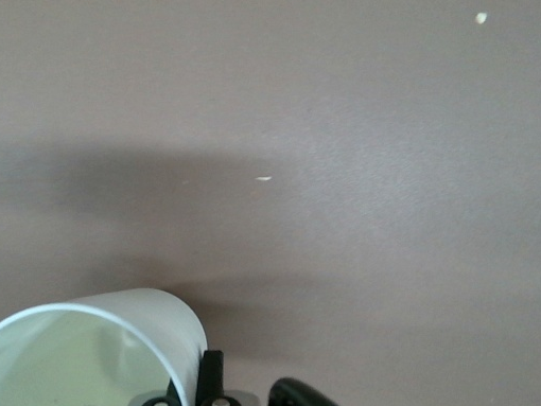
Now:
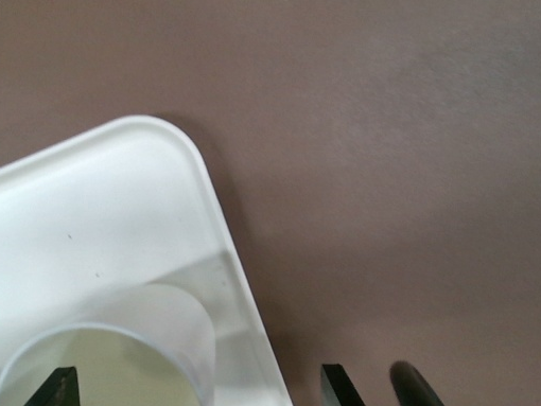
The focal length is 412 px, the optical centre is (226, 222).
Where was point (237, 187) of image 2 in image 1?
out of view
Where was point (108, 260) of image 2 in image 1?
out of view
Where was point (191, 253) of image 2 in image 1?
out of view
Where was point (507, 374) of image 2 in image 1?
out of view
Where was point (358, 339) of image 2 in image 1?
out of view
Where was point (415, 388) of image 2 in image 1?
on the gripper
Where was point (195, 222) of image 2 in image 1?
out of view
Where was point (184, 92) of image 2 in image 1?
out of view
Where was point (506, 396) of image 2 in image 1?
out of view
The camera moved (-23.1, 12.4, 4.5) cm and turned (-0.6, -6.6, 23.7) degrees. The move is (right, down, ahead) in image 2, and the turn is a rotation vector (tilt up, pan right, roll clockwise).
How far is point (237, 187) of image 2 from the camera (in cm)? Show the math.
Match in image 1: out of view, so can't triangulate
Depth by eye ≈ 20.6 cm
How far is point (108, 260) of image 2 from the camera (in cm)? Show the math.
Match in image 1: out of view, so can't triangulate
Depth by eye ≈ 21.6 cm
